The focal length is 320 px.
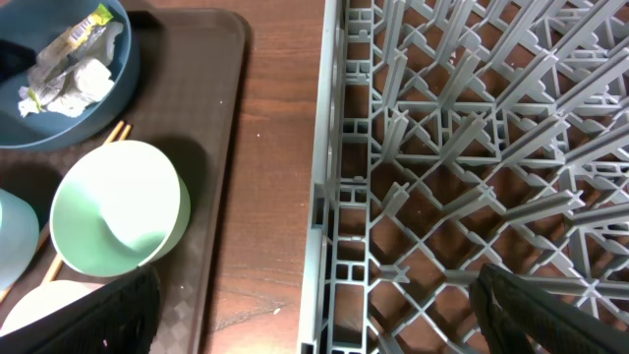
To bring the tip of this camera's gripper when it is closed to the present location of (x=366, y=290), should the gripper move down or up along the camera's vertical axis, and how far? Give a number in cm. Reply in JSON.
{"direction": "down", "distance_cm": 6.3}

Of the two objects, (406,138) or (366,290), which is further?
(406,138)

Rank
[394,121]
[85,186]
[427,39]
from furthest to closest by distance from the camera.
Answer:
[427,39] → [85,186] → [394,121]

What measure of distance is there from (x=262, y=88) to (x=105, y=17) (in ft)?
0.63

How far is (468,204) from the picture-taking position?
0.23 m

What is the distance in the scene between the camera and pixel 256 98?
35.2 cm

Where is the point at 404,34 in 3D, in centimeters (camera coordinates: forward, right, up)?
(34.5, 10.1, 15.3)

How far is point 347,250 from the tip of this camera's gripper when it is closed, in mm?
197

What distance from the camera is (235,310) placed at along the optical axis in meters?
0.29

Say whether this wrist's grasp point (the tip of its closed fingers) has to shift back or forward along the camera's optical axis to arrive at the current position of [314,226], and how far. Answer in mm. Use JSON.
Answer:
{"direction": "forward", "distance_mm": 113}

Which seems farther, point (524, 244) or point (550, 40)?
point (550, 40)

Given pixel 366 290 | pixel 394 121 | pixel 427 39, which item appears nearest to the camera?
pixel 394 121

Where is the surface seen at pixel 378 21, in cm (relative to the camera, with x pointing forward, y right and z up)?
(35.4, 7.5, 17.2)

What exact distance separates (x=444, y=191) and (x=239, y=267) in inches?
8.13

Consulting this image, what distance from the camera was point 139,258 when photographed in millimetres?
303

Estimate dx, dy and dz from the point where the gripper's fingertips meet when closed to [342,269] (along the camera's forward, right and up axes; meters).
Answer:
(0.185, 0.027, -0.048)

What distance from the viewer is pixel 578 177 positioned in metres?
0.28

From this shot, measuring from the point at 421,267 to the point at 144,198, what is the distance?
0.28m

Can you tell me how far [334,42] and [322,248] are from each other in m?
0.16

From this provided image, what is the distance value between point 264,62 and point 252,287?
0.24m

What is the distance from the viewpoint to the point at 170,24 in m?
0.39

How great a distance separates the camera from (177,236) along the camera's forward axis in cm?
29.0

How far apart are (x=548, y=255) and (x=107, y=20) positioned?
49.5 centimetres

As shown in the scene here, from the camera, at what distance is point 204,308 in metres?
0.29

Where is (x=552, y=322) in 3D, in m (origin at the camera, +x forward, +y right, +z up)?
(0.067, 0.051, -0.031)

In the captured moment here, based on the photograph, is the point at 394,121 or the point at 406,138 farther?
the point at 406,138

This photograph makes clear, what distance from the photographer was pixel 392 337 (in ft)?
0.87
